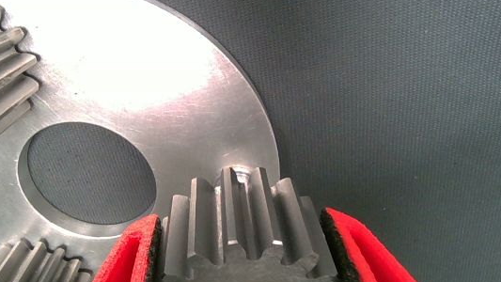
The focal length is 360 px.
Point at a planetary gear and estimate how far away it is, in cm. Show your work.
Location: (247, 271)
Opposite edges: (159, 261), (332, 261)
Size in pixels = 332 - 159 = 173 px
Real size ≈ 3.8 cm
Depth = focal length * real size / size in pixels = 360 * 3.8 / 173 = 7.9 cm
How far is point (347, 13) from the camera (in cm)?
10.6
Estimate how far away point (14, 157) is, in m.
0.127
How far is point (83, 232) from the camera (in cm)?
14.3
